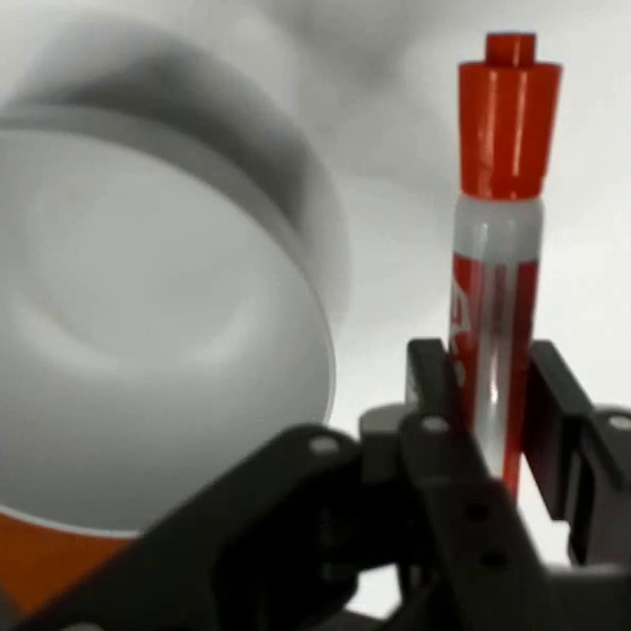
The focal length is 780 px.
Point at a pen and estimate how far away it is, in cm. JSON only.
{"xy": [501, 241], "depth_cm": 14.1}
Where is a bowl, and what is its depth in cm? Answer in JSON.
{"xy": [76, 336], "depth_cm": 32.8}
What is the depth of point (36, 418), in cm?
31.7
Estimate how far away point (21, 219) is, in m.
0.29
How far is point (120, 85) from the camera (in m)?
0.27
